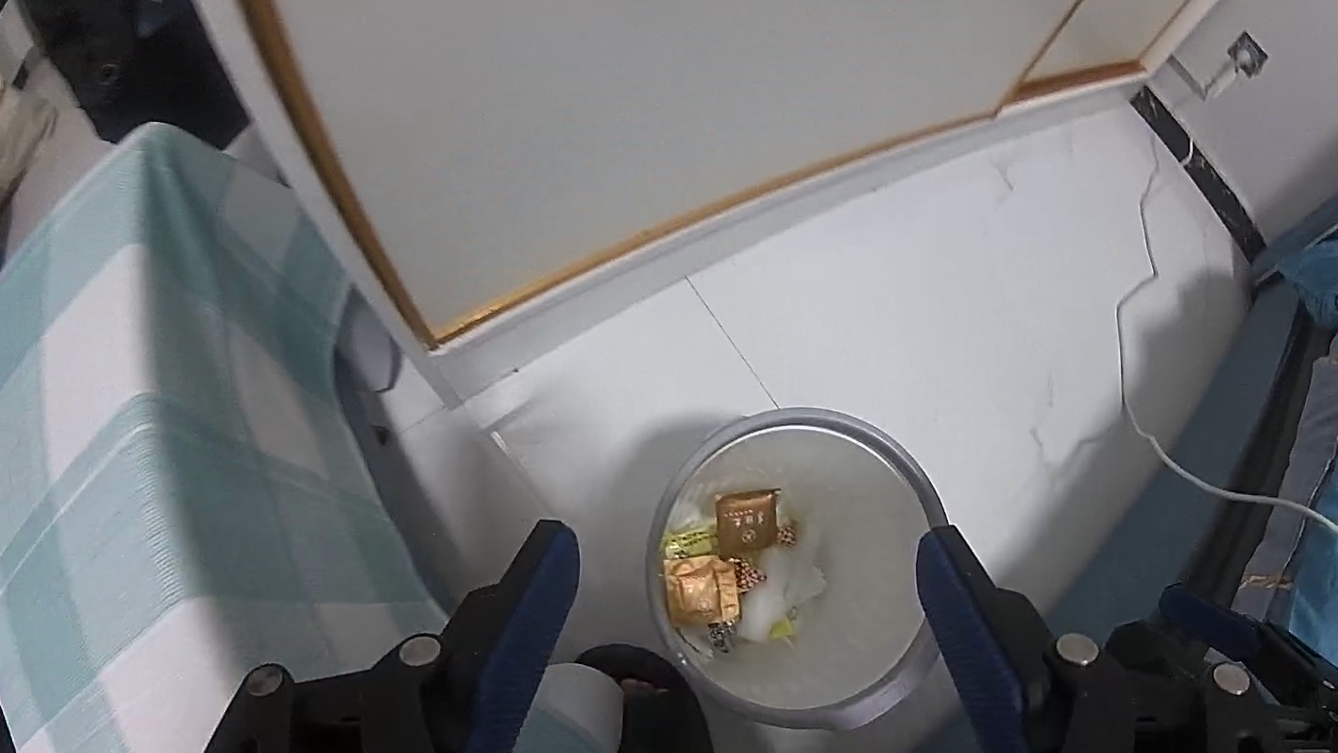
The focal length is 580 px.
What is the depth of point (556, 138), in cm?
32.1
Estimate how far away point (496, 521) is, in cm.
50.7
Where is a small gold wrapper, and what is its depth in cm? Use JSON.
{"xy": [747, 514], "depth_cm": 48.9}
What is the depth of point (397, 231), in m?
0.29
